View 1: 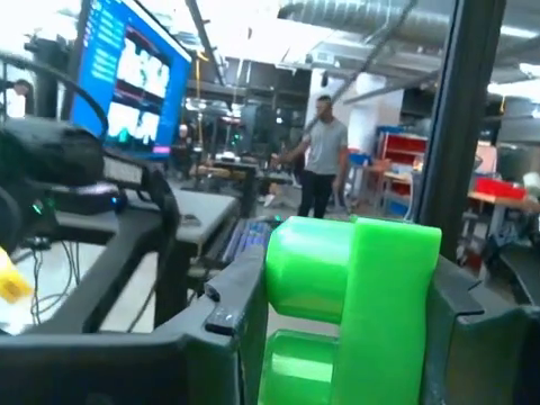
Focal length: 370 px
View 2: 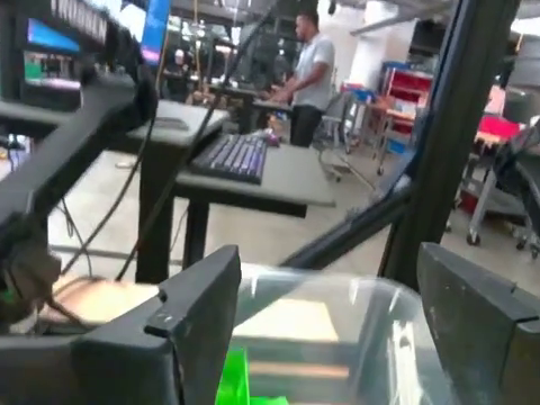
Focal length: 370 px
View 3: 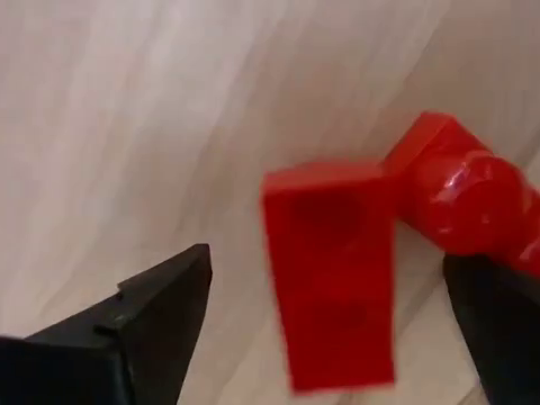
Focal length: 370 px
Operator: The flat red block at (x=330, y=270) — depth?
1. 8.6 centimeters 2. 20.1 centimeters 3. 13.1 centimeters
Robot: 1
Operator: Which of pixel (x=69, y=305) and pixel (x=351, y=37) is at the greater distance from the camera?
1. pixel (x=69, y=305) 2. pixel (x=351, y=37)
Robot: 1
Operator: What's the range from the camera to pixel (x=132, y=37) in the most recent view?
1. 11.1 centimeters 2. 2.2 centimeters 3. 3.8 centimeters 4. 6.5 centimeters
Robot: 1
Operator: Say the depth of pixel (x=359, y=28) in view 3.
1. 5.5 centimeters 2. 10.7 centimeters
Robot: 2
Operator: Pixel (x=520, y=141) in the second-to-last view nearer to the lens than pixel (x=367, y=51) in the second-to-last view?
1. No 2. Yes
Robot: 2
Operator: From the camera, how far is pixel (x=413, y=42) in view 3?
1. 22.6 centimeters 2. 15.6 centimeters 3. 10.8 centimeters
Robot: 3
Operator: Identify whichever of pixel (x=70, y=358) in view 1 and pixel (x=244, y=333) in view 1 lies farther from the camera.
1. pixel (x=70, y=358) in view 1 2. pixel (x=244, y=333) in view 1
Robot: 2
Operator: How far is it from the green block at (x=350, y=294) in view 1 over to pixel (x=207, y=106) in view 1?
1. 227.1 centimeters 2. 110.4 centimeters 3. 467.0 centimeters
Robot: 3
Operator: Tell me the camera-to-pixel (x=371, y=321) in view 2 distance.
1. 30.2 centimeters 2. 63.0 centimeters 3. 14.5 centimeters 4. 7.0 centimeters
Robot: 1
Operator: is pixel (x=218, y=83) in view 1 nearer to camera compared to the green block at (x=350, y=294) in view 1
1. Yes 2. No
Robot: 2
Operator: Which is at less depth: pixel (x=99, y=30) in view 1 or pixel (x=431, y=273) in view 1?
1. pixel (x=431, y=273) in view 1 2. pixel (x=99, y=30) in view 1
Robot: 1
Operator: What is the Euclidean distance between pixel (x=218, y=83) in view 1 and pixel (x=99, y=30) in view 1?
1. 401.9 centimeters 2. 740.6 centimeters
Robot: 1
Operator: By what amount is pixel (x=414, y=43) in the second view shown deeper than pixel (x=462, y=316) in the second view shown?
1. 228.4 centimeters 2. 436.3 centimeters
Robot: 2
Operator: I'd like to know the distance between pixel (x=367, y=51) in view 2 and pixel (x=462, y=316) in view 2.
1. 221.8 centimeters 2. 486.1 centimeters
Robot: 2
